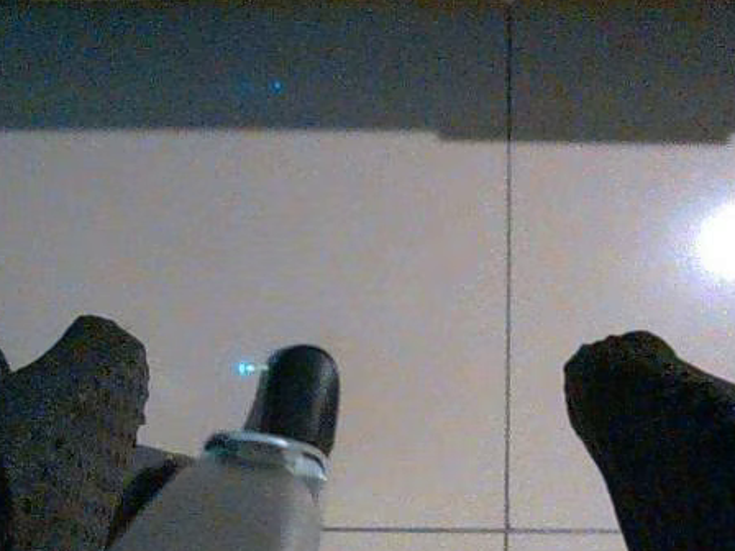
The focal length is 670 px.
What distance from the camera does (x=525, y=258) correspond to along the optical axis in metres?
0.642

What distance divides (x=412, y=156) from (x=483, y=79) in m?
0.099

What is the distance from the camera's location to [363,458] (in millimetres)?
624

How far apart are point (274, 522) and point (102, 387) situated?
142 mm

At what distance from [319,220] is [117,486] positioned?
0.556 metres

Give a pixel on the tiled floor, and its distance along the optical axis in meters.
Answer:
(286, 228), 0.632 meters

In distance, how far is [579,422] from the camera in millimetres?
103

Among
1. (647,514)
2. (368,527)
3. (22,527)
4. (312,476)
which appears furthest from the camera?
(368,527)

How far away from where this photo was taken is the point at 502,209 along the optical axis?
64.3 centimetres

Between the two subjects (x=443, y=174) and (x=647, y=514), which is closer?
(x=647, y=514)

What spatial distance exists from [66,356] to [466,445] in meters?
0.583

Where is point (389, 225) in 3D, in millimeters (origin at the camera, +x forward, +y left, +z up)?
(637, -20, 48)

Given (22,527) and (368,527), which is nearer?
(22,527)

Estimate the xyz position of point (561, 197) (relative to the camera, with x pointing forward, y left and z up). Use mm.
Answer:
(646, -183, 74)

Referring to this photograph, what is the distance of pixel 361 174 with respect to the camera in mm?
638

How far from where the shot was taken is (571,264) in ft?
2.113

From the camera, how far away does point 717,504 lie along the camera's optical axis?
7.1 centimetres

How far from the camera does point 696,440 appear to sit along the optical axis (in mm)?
75
